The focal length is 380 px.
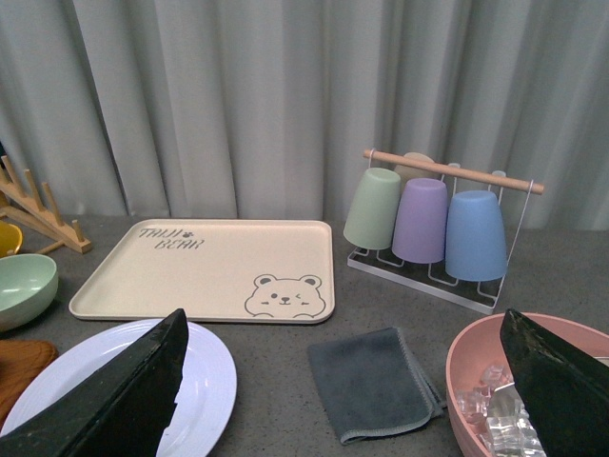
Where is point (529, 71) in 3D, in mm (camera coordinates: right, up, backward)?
(389, 279, -650)

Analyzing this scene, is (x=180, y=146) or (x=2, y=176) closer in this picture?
(x=180, y=146)

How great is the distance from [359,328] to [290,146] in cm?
35.1

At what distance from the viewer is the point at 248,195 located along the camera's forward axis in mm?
766

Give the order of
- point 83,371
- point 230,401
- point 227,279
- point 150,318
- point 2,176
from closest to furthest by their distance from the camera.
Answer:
1. point 230,401
2. point 83,371
3. point 150,318
4. point 227,279
5. point 2,176

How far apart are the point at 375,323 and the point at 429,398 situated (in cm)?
13.4

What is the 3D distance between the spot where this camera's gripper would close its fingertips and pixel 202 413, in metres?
0.34

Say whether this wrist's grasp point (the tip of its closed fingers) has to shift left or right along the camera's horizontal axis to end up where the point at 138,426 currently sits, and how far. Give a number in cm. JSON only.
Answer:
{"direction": "left", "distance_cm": 4.2}

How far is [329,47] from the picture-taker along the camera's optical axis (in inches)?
25.08

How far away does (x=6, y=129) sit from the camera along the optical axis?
27.69 inches

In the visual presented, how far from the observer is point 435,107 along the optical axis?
66.1 centimetres

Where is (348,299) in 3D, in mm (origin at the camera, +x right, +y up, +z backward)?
(66, -100, -571)

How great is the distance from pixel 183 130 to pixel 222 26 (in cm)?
18.5

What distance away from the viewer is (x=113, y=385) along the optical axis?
2.79 inches

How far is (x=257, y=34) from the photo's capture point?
0.60 meters

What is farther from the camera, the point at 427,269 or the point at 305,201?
the point at 305,201

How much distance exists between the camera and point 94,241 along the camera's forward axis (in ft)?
2.35

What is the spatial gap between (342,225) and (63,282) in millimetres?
507

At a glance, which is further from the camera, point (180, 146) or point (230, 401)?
point (180, 146)

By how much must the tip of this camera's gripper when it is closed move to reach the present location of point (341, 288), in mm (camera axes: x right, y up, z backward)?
(49, -65, -494)

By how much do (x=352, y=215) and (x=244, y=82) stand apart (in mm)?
299

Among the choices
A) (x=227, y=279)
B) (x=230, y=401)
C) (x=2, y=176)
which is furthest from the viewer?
(x=2, y=176)

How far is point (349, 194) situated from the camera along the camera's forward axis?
0.76 m

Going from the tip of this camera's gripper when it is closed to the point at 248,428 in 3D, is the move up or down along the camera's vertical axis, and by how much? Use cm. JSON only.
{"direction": "down", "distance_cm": 18.0}

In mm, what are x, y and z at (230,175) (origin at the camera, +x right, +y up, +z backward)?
(-144, 112, -739)

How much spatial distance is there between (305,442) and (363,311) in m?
0.21

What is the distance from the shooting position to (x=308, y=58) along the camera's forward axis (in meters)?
0.62
